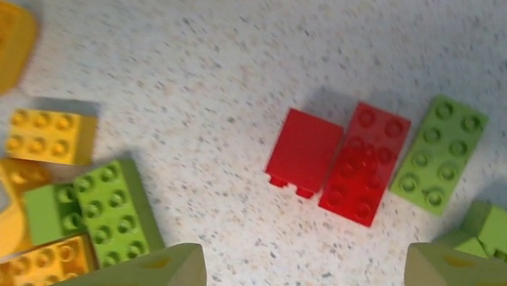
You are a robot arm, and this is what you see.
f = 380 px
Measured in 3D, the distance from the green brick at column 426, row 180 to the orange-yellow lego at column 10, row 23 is 28 cm.
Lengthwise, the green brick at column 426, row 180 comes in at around 6 cm.
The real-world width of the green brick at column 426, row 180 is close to 3 cm.
